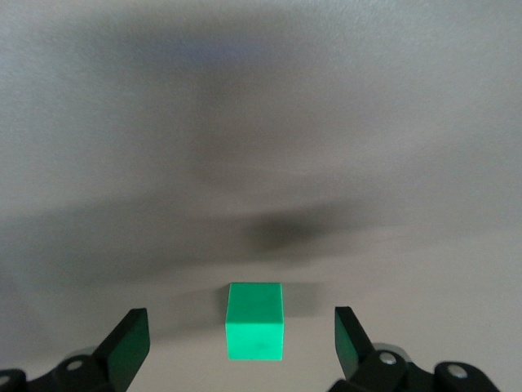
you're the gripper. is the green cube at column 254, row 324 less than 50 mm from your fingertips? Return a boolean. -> true
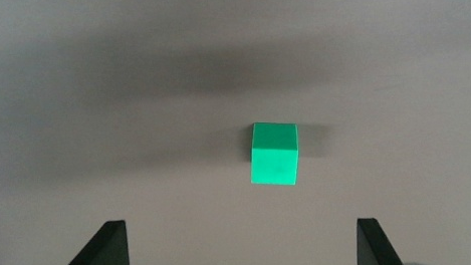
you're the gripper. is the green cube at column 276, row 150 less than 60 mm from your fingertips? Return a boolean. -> false
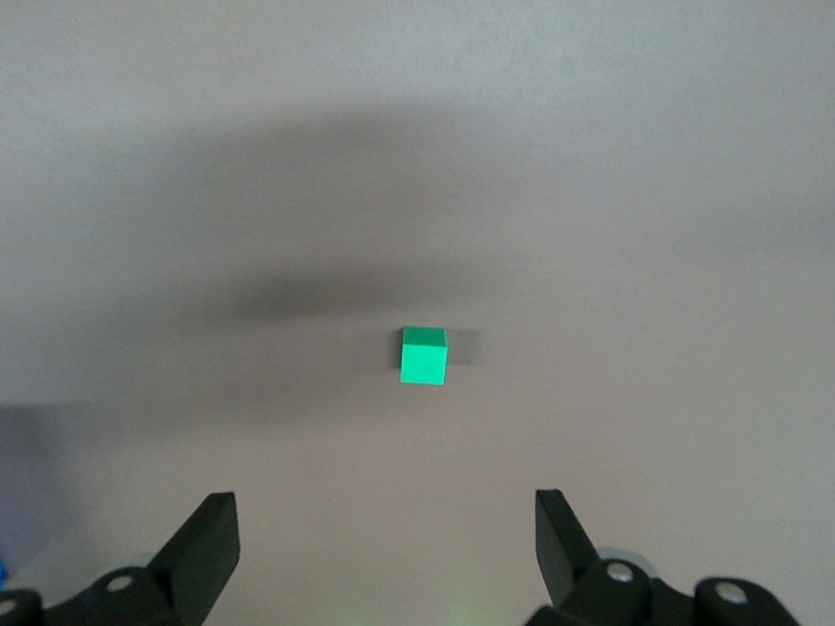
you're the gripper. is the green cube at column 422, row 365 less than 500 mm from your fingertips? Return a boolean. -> true
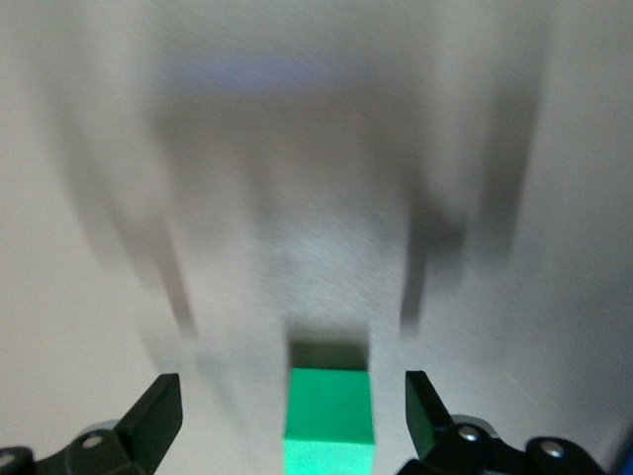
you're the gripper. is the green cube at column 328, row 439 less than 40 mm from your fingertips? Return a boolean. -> true
